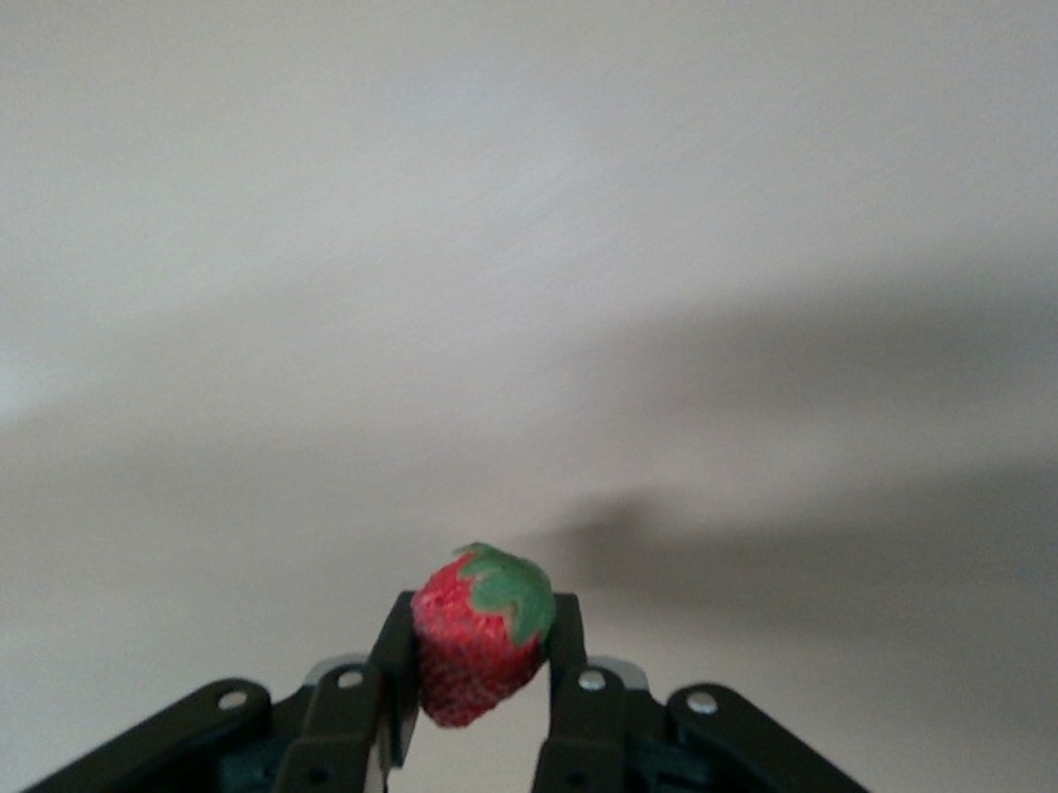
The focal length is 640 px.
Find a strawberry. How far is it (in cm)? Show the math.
Pixel: (483, 612)
Edge pixels: (477, 542), (494, 708)
Size in the image = √((494 - 477)² + (708 - 542)²) = 167 px
True size ≈ 3.6 cm
Depth = focal length · true size / size in the image = 640 · 3.6 / 167 = 13.8 cm
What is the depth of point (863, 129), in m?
0.17
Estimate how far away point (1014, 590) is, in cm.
17.9
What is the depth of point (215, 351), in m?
0.23
